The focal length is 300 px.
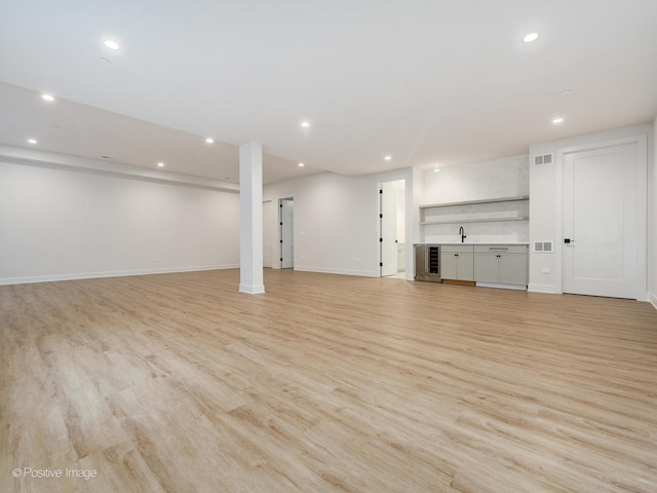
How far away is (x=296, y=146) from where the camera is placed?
580 centimetres

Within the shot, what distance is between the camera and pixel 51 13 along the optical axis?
2.35 metres

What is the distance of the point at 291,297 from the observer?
5.21 metres

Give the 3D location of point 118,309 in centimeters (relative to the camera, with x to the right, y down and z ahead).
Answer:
(-296, 89, 425)

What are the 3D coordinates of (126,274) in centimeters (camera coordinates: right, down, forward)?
(-567, 79, 846)

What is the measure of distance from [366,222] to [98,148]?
6587mm

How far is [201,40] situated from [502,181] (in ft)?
21.0

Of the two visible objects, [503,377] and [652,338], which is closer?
[503,377]

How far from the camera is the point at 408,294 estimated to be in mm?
5539

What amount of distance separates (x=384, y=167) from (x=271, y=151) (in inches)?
118

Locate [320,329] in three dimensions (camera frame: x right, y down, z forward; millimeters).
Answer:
(-84, 903, 3289)

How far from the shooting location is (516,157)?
6.50m

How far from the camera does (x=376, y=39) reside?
2.70m

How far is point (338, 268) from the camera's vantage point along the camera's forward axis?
9.05m

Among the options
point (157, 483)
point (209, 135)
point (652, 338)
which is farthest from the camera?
point (209, 135)

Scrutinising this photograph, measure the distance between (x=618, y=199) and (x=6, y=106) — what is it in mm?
9817

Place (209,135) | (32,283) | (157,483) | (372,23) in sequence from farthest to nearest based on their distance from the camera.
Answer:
(32,283)
(209,135)
(372,23)
(157,483)

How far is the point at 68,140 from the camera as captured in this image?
20.1 feet

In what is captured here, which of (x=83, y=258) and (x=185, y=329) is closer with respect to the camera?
(x=185, y=329)

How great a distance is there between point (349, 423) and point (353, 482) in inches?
15.3

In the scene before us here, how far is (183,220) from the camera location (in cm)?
969

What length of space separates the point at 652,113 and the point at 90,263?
11.7m

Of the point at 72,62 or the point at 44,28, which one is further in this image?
the point at 72,62
